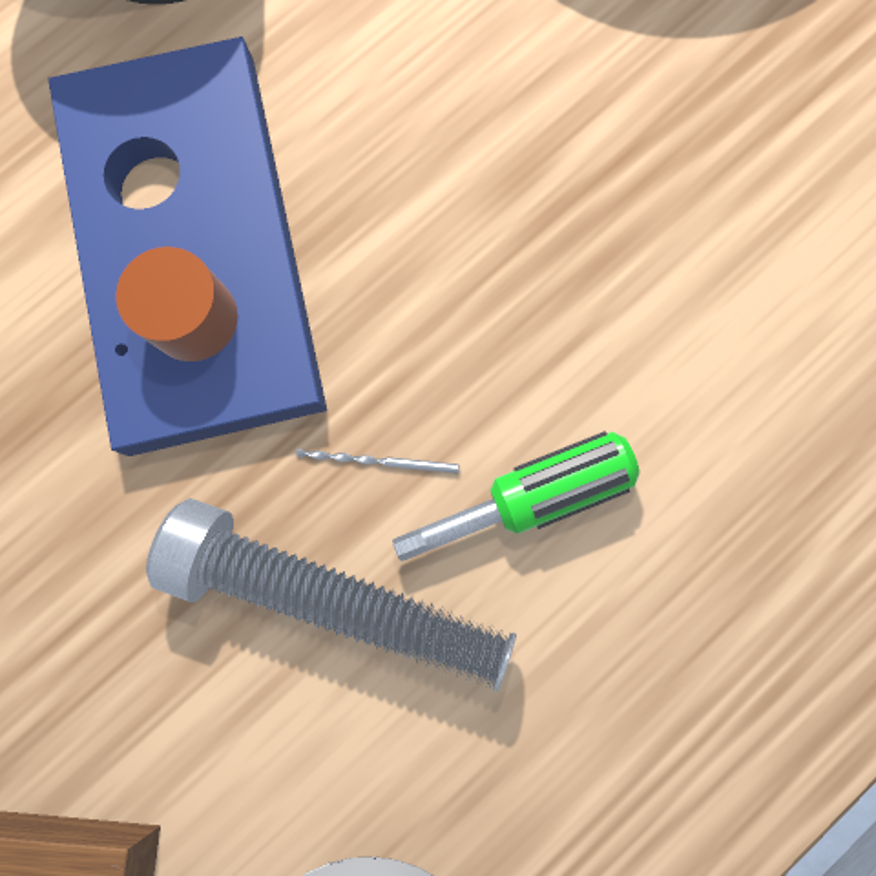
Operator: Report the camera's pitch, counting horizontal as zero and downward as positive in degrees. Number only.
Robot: 80
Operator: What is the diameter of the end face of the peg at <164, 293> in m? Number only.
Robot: 0.03
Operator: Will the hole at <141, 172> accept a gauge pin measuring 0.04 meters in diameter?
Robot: No
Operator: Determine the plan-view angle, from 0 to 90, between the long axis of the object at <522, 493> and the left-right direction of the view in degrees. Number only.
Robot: 21
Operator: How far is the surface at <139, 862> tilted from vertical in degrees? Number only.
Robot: 0
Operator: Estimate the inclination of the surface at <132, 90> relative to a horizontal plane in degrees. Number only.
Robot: 0
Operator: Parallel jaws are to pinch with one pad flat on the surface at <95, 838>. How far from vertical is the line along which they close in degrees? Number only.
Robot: 89
